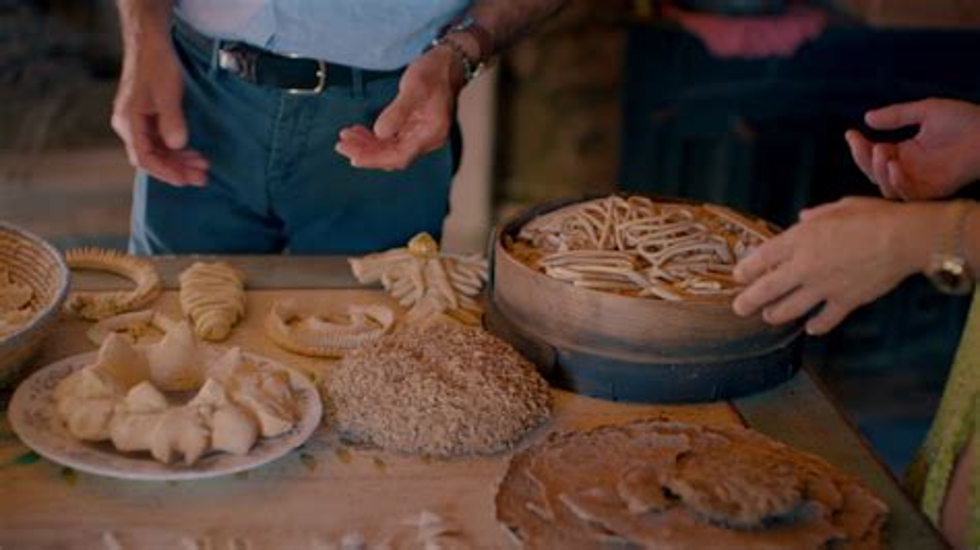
### I want to know how far the blue jeans is from the camera. Measure in meters. Reply in plain English.
The distance between the lens and the blue jeans is 2.4 m.

### So how long's the white plate, in meters? Reply in plain English.
From one end to the other, the white plate is roughly 0.3 m.

